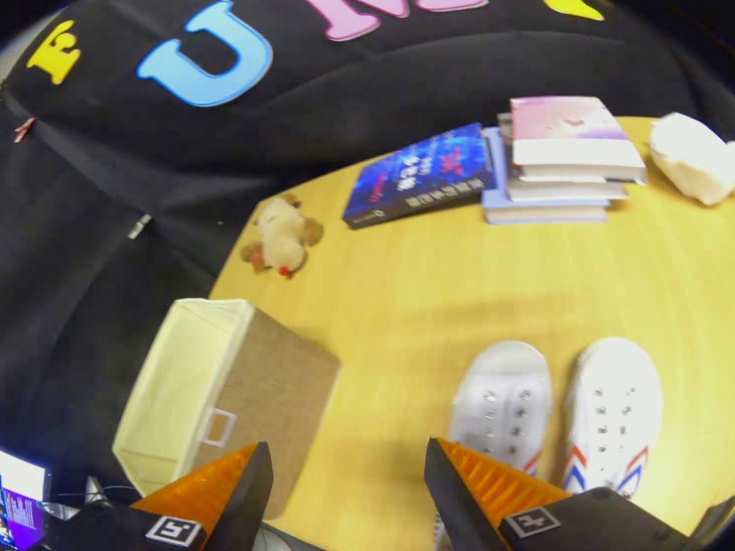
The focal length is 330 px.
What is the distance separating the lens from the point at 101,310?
81.2 cm

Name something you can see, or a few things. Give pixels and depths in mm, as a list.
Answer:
- small plush toy (283,236): 592 mm
- round wooden table (418,315): 388 mm

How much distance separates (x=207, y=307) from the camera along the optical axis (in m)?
0.349

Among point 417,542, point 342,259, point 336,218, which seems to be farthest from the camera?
point 336,218

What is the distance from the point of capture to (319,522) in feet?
0.857

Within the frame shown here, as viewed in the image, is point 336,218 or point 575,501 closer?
point 575,501

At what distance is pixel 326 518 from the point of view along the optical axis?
0.862ft

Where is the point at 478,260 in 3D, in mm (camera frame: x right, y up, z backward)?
(138, 24, -390)

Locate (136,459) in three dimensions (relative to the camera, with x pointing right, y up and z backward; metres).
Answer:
(-0.301, -0.262, -0.276)

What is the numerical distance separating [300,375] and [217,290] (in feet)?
1.737

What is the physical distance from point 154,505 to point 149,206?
49.44 inches

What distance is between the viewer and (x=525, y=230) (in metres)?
0.378

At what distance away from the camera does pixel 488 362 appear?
273 mm

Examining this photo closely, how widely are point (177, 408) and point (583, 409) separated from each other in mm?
492

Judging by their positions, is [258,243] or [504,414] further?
[258,243]

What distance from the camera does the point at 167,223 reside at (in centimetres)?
104.6

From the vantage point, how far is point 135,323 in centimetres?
89.5

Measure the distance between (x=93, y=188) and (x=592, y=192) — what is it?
141.2cm
